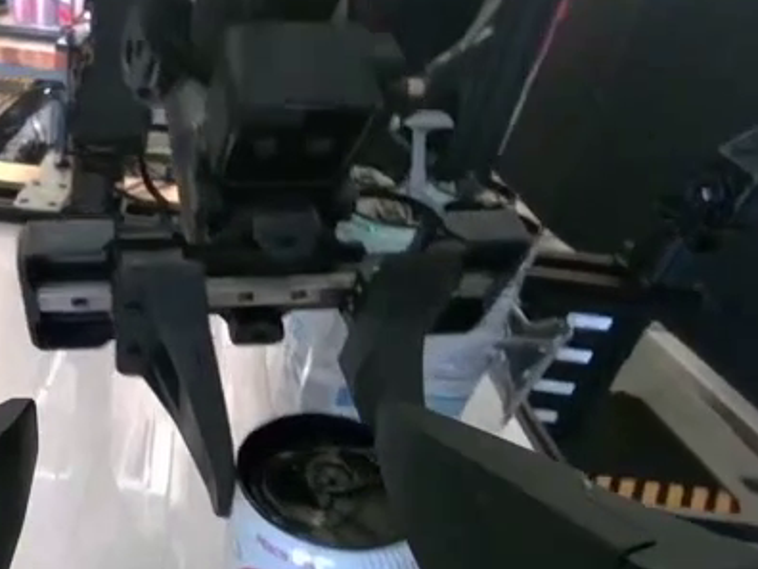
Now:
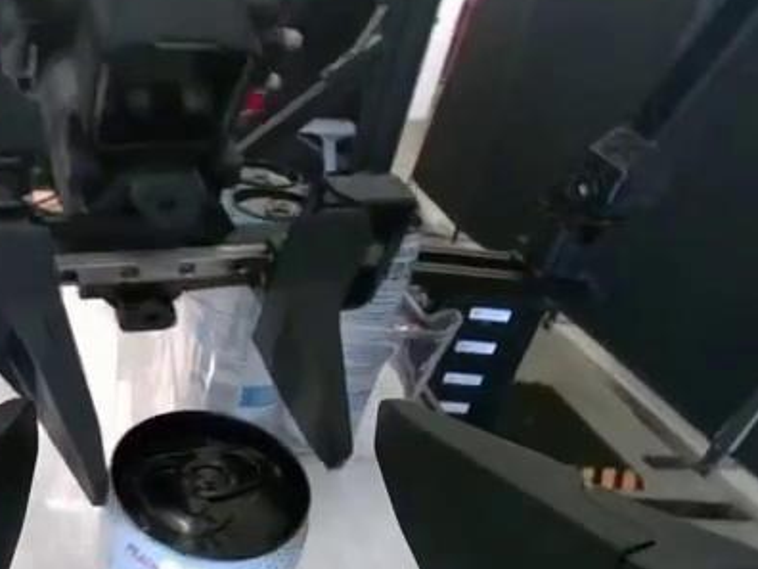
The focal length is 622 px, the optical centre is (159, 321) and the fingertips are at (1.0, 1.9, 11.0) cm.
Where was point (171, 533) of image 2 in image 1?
[299, 525]
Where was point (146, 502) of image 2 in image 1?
[273, 497]
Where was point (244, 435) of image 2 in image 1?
[360, 435]
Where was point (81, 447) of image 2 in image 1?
[211, 449]
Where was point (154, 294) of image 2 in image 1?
[266, 315]
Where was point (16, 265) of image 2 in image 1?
[171, 296]
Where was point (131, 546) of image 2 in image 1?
[259, 537]
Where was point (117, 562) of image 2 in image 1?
[247, 552]
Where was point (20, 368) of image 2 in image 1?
[164, 379]
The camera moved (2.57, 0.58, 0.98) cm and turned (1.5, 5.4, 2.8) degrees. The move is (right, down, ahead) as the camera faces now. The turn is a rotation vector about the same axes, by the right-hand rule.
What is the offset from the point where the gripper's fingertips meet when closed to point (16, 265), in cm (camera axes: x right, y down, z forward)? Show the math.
In image 1: (171, 296)
Lens distortion: small
With the camera's turn undone = (171, 296) rotated by (-1.5, -5.4, -2.8) degrees = (111, 313)
Shift in x = 111 - 16 = 95 px
Pixels from centre = 111 - 159 = -48 px
Depth = (focal length * move right - pixels from centre * move ahead) / shift = (622 * 2.57 - (-48) * 0.98) / 95 = (1598.54 - (-47.04)) / 95 = 1645.58 / 95 = 17.3 cm
Right of the camera = (x - centre x) * depth / focal length = (16 - 159) * 17.3 / 622 = -4.0 cm
Down from the camera = (y - centre y) * depth / focal length = (265 - 321) * 17.3 / 622 = -1.6 cm
Offset = (right, down, depth) - fingertips = (-4.0, -1.6, 17.3) - (1.0, 1.9, 11.0) = (-5.0, -3.5, 6.3) cm
Between the fingers? no
